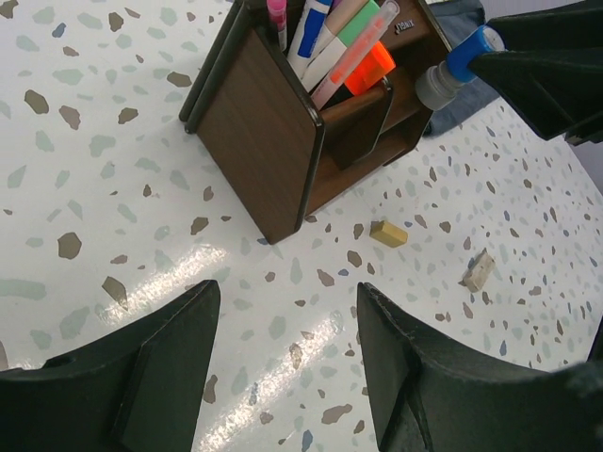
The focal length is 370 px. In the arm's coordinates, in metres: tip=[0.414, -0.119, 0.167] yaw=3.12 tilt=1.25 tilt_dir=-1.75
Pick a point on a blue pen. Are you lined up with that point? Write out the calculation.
Blue pen: pixel (302, 40)
Going straight down, the gripper lands at: (205, 327)
Offset right in the picture ≈ 0.014 m
Offset up in the picture ≈ 0.162 m
Picture right, in the arm's axes = (cos(yaw), sin(yaw)) = (cos(3.12), sin(3.12)) = (-1.000, 0.022)
Picture up, in the arm's axes = (-sin(yaw), cos(yaw)) = (-0.022, -1.000)
Move = offset right × picture right + offset up × picture up = 0.014 × (-1.000, 0.022) + 0.162 × (-0.022, -1.000) = (-0.018, -0.162) m
Target = tip + move = (0.414, -0.119) + (-0.018, -0.162) = (0.396, -0.281) m
Length of the move = √((-0.018)² + (-0.162)²) = 0.163 m
Lined up (within 0.02 m)? 0.163 ≥ 0.02, so no
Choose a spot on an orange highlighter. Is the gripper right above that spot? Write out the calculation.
Orange highlighter: pixel (378, 63)
Going straight down, the gripper lands at: (205, 327)
Offset right in the picture ≈ 0.066 m
Offset up in the picture ≈ 0.157 m
Picture right, in the arm's axes = (cos(yaw), sin(yaw)) = (cos(3.12), sin(3.12)) = (-1.000, 0.022)
Picture up, in the arm's axes = (-sin(yaw), cos(yaw)) = (-0.022, -1.000)
Move = offset right × picture right + offset up × picture up = 0.066 × (-1.000, 0.022) + 0.157 × (-0.022, -1.000) = (-0.069, -0.156) m
Target = tip + move = (0.414, -0.119) + (-0.069, -0.156) = (0.345, -0.275) m
Length of the move = √((-0.069)² + (-0.156)²) = 0.171 m
Lined up (within 0.02 m)? 0.171 ≥ 0.02, so no
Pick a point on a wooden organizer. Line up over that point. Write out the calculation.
Wooden organizer: pixel (287, 155)
Going straight down, the gripper lands at: (205, 327)
Offset right in the picture ≈ 0.024 m
Offset up in the picture ≈ 0.105 m
Picture right, in the arm's axes = (cos(yaw), sin(yaw)) = (cos(3.12), sin(3.12)) = (-1.000, 0.022)
Picture up, in the arm's axes = (-sin(yaw), cos(yaw)) = (-0.022, -1.000)
Move = offset right × picture right + offset up × picture up = 0.024 × (-1.000, 0.022) + 0.105 × (-0.022, -1.000) = (-0.026, -0.104) m
Target = tip + move = (0.414, -0.119) + (-0.026, -0.104) = (0.388, -0.223) m
Length of the move = √((-0.026)² + (-0.104)²) = 0.107 m
Lined up to begin with (within 0.02 m)? 0.107 ≥ 0.02, so no
